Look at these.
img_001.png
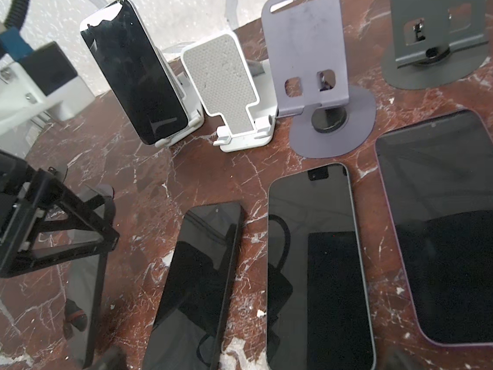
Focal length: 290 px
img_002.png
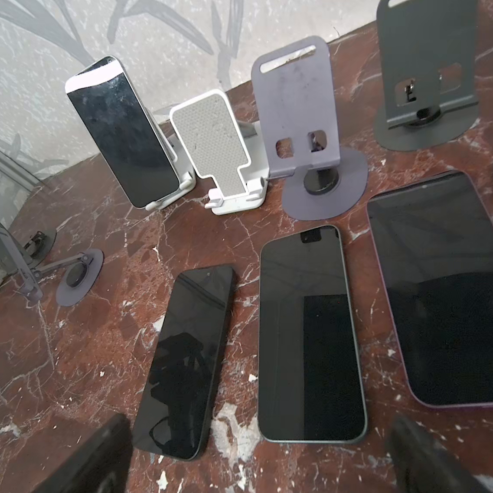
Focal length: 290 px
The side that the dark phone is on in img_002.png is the left.
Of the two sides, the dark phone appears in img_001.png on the left.
